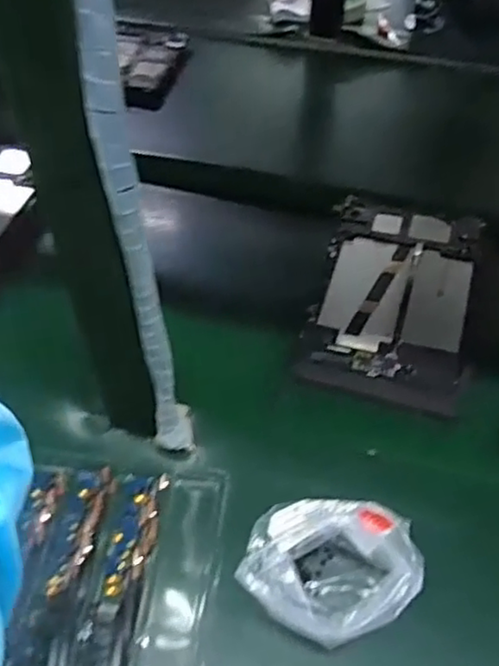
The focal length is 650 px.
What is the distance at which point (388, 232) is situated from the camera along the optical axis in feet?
2.35

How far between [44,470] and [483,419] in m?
0.37

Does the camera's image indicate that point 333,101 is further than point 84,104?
Yes

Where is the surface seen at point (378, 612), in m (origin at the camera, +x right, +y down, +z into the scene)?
(0.089, 0.190, 0.422)

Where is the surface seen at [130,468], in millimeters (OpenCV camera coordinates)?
(-99, 113, 526)

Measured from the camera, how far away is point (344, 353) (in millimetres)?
599

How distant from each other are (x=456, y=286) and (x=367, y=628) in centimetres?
36.4

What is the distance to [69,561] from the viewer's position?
47.2 centimetres

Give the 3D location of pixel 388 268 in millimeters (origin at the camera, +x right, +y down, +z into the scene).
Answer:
(139, -62, 675)

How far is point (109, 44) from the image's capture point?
0.32 meters

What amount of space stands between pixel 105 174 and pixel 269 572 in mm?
279

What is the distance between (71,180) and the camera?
0.35 metres

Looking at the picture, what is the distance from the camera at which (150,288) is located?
424 millimetres

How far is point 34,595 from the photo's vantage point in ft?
1.48

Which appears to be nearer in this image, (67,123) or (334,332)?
(67,123)

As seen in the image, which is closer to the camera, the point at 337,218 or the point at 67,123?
the point at 67,123

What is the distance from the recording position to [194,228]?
766 millimetres

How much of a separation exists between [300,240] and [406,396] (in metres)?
0.23

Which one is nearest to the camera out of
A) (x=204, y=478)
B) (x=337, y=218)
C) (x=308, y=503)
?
(x=308, y=503)

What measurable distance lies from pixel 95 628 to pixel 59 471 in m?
0.14

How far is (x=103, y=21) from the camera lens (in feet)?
1.02

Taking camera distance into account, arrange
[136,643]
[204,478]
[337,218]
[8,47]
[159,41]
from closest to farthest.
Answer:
[8,47], [136,643], [204,478], [337,218], [159,41]

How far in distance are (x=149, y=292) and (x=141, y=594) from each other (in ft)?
0.72
